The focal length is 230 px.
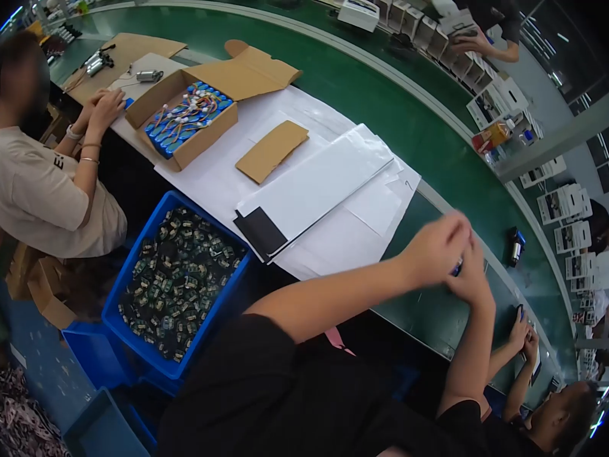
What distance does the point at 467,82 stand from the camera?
75.3 centimetres

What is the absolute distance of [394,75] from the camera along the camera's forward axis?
0.606 metres

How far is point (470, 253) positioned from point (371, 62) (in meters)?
0.634

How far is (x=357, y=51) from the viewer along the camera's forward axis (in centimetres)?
59.9

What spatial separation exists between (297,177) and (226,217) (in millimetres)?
154

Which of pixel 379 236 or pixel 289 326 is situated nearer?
pixel 289 326

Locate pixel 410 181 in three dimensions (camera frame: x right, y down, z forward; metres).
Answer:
(0.259, -0.116, 0.519)

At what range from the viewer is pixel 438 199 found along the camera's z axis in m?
0.514

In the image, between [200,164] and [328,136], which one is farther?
[328,136]

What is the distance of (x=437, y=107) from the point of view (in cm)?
61.3

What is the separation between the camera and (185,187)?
16.29 inches

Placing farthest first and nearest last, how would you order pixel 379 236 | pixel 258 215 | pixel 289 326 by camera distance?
pixel 379 236 > pixel 258 215 > pixel 289 326

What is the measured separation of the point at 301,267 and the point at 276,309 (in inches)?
5.54

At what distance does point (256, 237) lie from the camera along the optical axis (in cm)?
40.5

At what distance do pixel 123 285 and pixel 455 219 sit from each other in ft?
2.329

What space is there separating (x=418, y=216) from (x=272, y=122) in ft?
1.289

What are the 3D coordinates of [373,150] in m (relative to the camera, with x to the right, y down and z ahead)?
(0.155, -0.175, 0.490)

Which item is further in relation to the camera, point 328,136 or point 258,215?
point 328,136

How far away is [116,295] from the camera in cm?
43.7

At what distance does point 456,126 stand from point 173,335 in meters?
1.051

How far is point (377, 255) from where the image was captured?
45.7 cm

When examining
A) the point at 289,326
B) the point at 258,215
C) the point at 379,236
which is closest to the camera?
the point at 289,326

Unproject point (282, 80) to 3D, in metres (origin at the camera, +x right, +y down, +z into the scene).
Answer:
(-0.050, -0.374, 0.504)
